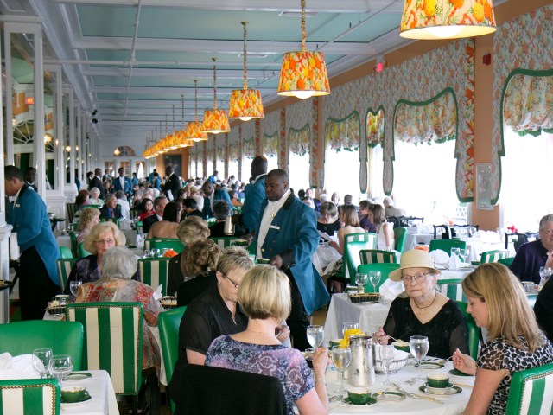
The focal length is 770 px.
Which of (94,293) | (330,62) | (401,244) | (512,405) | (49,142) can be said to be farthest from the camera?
(49,142)

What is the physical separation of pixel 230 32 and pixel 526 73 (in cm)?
545

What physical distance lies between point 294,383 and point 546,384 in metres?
0.87

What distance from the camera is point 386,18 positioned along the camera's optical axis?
11625 millimetres

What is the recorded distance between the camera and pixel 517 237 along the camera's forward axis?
916 cm

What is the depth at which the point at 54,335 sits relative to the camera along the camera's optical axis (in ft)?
12.4

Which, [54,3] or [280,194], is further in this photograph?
[54,3]

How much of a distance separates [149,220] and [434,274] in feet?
22.2

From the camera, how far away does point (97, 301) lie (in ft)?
14.8

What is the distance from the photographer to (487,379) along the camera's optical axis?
287 cm

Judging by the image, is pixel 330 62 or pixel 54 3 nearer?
pixel 54 3

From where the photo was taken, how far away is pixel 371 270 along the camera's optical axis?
19.5 feet

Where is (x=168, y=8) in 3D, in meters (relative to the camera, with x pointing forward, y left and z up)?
(10.40, 1.46, 2.67)

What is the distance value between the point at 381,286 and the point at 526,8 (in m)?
5.16

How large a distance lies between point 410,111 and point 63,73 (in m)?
7.28

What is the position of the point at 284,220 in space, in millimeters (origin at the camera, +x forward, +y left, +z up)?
(5781, -61, -100)

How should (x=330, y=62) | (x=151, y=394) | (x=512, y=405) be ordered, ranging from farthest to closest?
1. (x=330, y=62)
2. (x=151, y=394)
3. (x=512, y=405)

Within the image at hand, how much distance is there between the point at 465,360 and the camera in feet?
11.1

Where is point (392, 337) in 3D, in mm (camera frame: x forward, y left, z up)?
(4004, -600, -672)

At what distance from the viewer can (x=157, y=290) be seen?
5.21 meters

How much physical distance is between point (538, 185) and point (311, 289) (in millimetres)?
5154

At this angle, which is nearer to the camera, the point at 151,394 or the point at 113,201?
the point at 151,394

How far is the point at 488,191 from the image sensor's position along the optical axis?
10.3 metres
